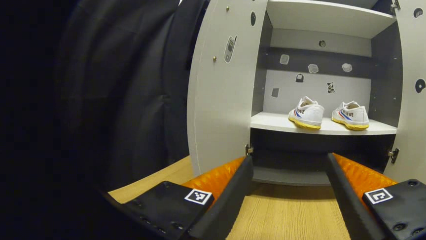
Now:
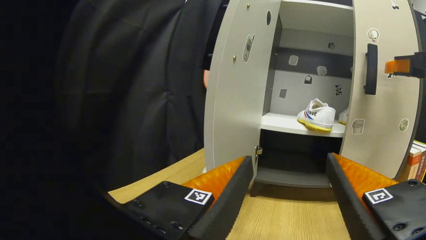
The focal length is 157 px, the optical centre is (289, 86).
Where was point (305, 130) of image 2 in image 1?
[295, 128]
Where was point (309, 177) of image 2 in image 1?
[303, 175]
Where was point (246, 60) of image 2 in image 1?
[228, 60]
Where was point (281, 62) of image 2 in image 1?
[272, 61]
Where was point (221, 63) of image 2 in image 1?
[200, 64]
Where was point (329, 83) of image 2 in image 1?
[321, 81]
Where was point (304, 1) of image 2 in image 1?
[293, 1]
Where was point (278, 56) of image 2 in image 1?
[268, 56]
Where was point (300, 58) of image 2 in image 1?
[291, 56]
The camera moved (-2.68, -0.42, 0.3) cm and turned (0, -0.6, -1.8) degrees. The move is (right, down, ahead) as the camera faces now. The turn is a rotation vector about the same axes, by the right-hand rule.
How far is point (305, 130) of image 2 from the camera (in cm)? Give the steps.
In image 1: (295, 128)
Lens distortion: too large to triangulate
Depth by eye ~ 40.0 cm
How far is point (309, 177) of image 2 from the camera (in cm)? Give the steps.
In image 1: (303, 175)
Lens distortion: too large to triangulate
Depth by eye ~ 43.8 cm
